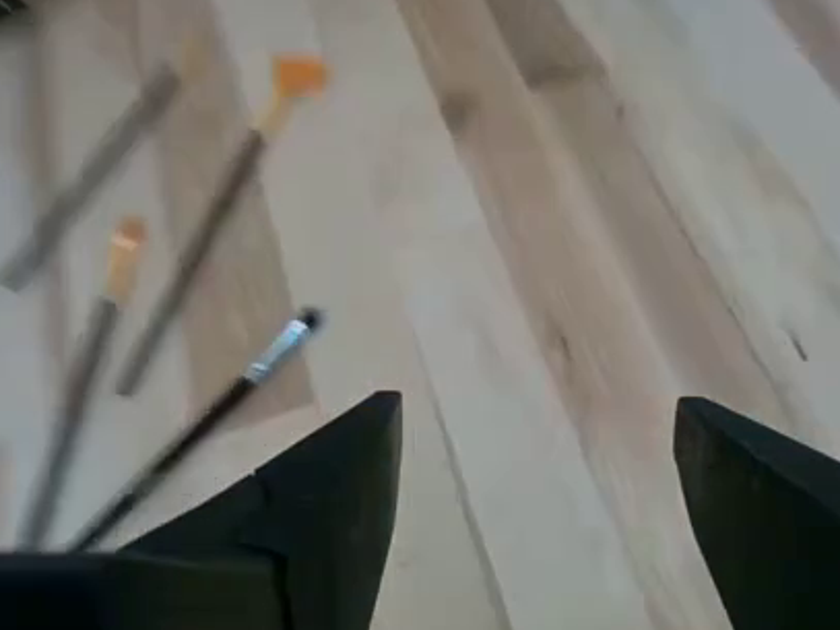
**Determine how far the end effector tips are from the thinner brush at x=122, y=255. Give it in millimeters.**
247mm

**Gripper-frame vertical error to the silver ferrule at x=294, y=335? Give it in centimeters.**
4.9cm down

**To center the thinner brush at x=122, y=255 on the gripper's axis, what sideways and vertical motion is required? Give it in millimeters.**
166mm to the left, 25mm down

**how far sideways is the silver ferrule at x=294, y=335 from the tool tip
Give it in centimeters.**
8.5cm to the left

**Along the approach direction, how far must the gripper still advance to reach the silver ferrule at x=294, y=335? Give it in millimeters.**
151mm

